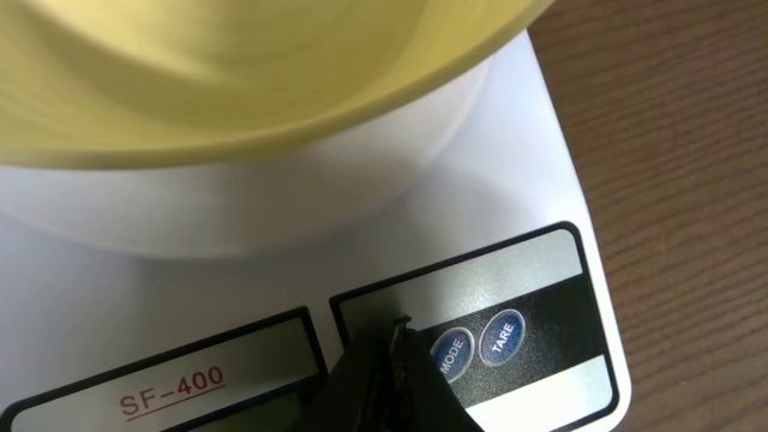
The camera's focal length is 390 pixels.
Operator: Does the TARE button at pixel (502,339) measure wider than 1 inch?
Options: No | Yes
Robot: No
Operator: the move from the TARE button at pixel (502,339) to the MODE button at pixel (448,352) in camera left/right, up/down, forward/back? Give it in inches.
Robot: Left by 0.6 inches, then down by 0.1 inches, then back by 0.1 inches
